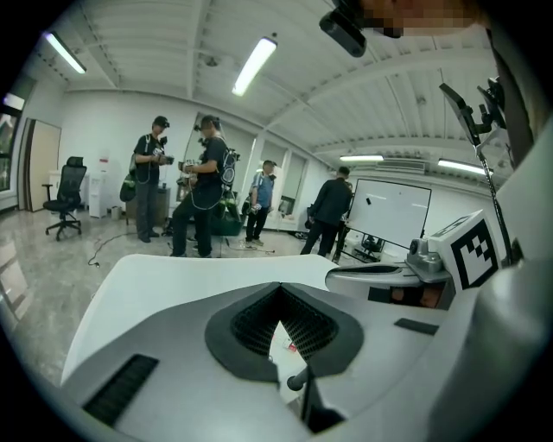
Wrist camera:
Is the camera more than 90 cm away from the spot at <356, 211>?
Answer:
yes
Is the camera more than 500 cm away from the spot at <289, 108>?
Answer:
no
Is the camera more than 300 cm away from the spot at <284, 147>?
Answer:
yes
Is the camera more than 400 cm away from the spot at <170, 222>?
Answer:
no
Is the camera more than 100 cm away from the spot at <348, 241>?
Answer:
yes
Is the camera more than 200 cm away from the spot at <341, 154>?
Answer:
yes
